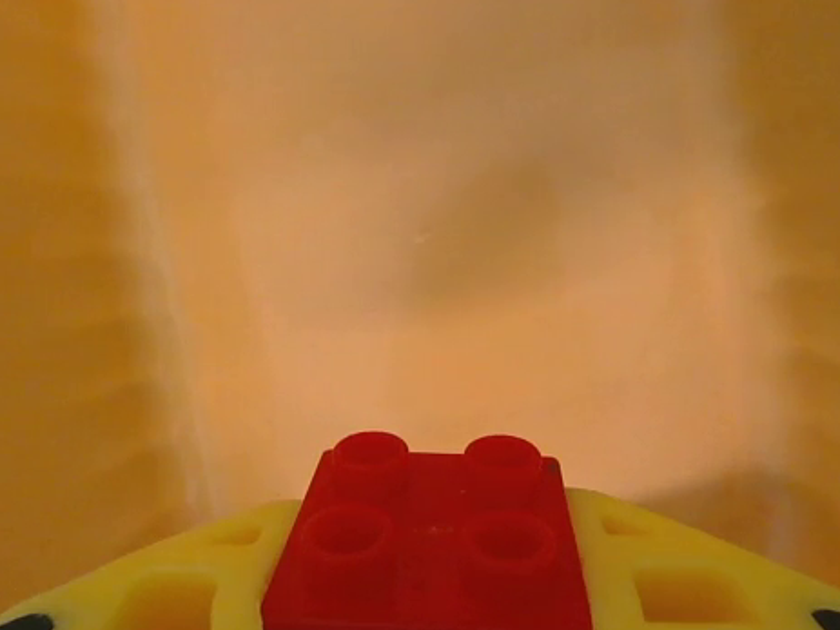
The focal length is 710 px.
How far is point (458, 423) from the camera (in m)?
0.16
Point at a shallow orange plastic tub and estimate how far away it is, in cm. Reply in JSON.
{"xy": [436, 158], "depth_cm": 15.7}
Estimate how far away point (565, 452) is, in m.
0.16
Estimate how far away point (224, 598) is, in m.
0.07
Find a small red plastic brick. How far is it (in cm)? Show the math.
Pixel: (429, 572)
Endpoints: (276, 566), (581, 566)
Size in the image = 581 − 276 = 305 px
Actual size ≈ 3.0 cm
Distance = focal length × actual size / size in the image = 710 × 3.0 / 305 = 7.0 cm
